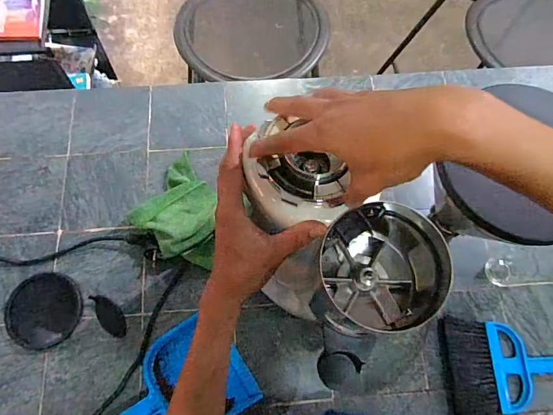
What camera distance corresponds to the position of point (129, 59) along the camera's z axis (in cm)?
209.2

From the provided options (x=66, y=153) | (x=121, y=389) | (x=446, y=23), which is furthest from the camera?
(x=446, y=23)

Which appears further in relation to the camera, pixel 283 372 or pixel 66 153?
pixel 66 153

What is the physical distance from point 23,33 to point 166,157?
0.77 m

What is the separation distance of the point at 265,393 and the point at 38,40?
1.17 m

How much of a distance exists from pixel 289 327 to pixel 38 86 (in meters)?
1.09

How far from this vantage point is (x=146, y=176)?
761mm

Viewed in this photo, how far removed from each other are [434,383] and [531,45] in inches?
48.21

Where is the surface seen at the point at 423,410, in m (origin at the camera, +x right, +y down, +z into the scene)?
(0.229, 0.315, 0.631)

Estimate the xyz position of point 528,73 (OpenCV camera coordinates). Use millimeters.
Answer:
(539, -286, 867)

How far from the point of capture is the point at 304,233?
374mm

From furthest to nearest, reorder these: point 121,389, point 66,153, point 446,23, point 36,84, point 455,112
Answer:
point 446,23, point 36,84, point 66,153, point 121,389, point 455,112

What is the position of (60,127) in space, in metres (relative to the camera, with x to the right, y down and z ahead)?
(-0.421, -0.156, 0.792)

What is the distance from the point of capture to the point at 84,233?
719 millimetres

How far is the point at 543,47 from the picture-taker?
130.7 centimetres

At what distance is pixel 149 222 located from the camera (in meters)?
0.66

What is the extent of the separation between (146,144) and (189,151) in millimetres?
86

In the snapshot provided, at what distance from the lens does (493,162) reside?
0.834 feet

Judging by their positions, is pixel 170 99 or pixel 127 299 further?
pixel 170 99

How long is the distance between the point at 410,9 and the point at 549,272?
2085 mm

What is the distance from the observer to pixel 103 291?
2.227 feet

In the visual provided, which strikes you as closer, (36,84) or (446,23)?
(36,84)

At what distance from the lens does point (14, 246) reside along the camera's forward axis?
0.71 meters
